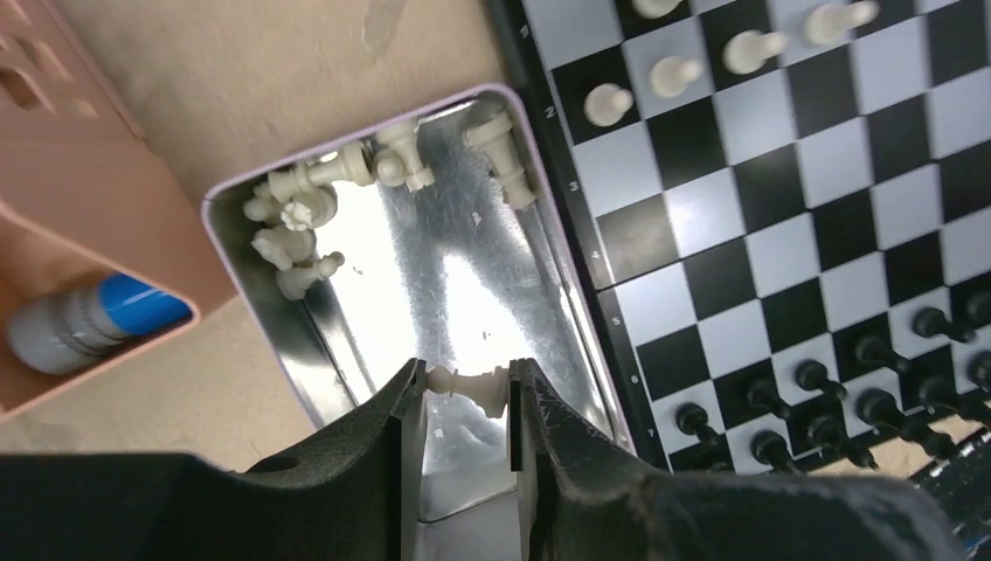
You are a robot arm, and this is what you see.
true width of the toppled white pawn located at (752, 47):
0.016 metres.
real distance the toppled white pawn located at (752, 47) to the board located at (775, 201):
0.067 metres.
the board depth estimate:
0.224 metres.
